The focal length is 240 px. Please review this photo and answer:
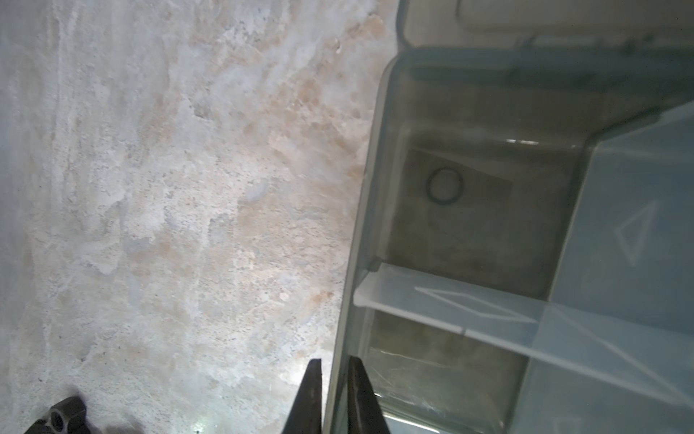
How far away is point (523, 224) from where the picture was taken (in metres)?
0.10

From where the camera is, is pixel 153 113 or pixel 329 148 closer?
pixel 329 148

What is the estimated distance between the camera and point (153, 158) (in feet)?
0.52

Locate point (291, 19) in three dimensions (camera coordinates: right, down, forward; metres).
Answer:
(-0.023, -0.104, 0.127)

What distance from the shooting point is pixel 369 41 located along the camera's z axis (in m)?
0.12

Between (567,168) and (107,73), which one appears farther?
(107,73)

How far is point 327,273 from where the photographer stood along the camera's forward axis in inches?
5.17

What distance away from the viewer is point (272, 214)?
5.43 inches

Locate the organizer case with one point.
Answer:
[362, 225]

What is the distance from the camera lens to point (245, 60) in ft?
0.44

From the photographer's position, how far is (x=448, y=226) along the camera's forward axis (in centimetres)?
11.2

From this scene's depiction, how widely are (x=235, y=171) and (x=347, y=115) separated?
71mm

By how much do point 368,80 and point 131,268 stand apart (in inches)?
7.49

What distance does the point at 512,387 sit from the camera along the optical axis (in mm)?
112

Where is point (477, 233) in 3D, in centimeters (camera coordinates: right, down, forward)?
(6.4, 0.0, 10.9)

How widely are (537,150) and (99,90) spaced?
0.26 meters

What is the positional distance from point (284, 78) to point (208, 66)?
50mm

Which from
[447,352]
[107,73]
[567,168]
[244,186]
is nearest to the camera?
[567,168]
